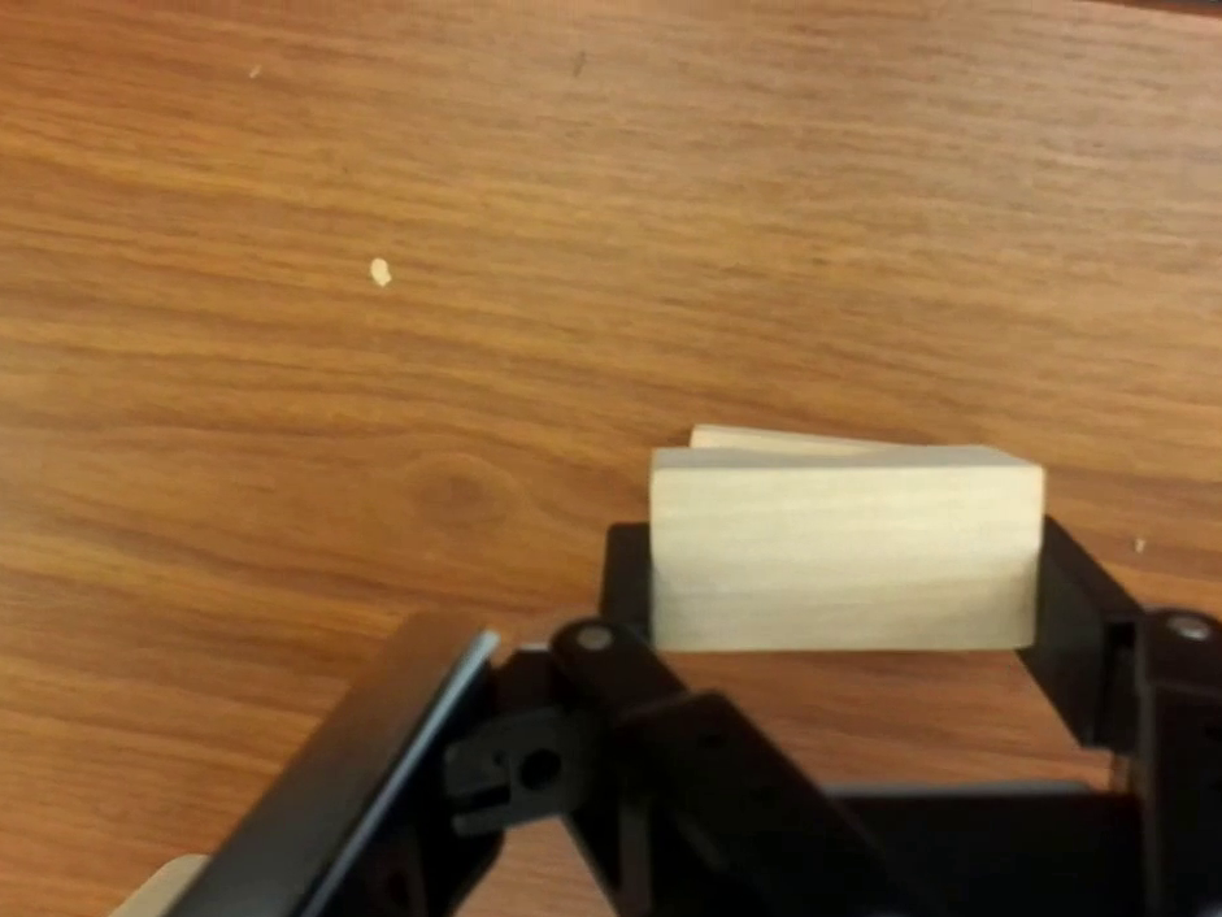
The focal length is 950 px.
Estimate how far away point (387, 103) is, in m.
0.20
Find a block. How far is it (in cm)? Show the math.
Location: (847, 557)
Endpoints: (649, 539), (1042, 539)
Span in pixels = 1042 - 649 = 393 px
Actual span ≈ 6.1 cm
Depth = focal length * actual span / span in pixels = 950 * 6.1 / 393 = 14.7 cm
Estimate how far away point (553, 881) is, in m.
0.22
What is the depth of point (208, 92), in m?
0.20
